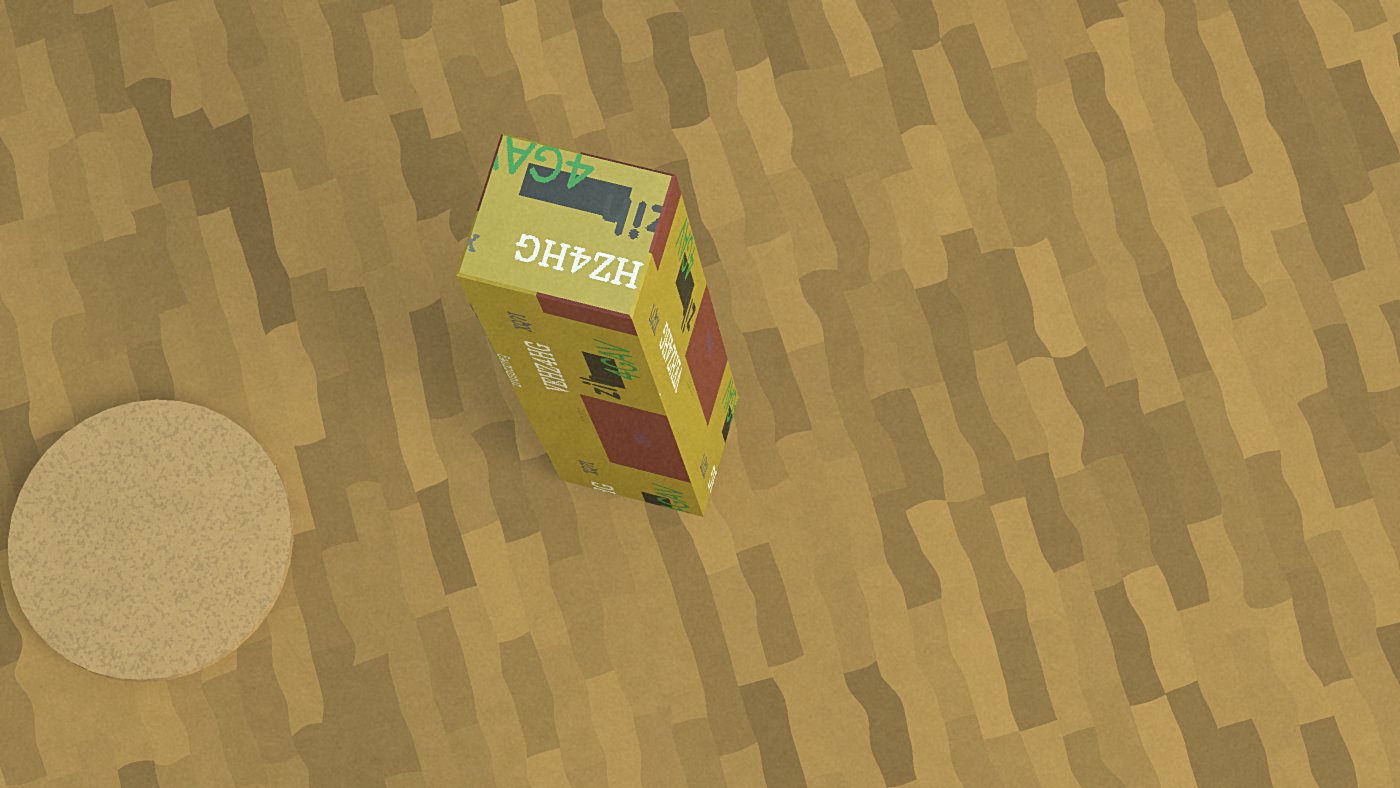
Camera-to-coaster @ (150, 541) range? 97.3 cm
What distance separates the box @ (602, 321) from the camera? 78.8 cm
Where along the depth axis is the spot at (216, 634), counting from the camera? 96.3 cm
